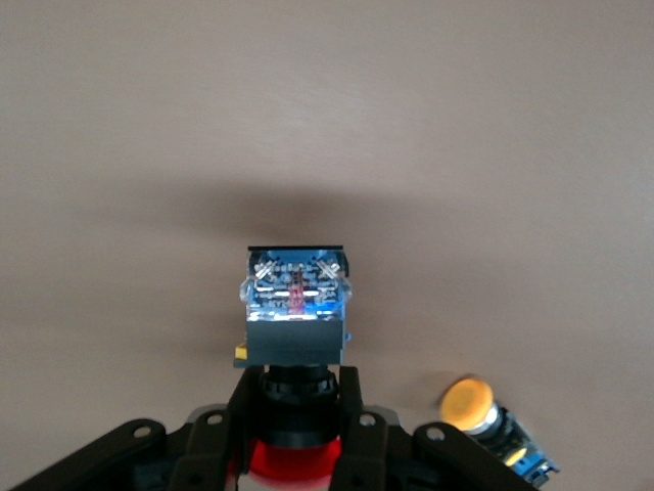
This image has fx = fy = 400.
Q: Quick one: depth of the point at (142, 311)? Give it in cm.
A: 26.2
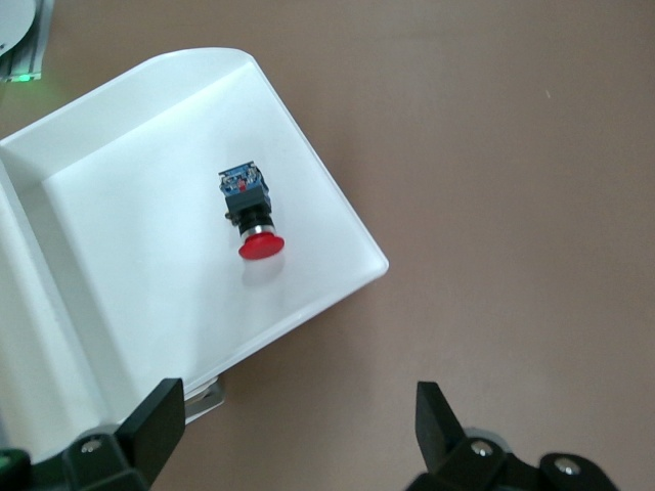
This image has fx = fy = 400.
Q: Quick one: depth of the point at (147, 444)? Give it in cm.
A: 12.0
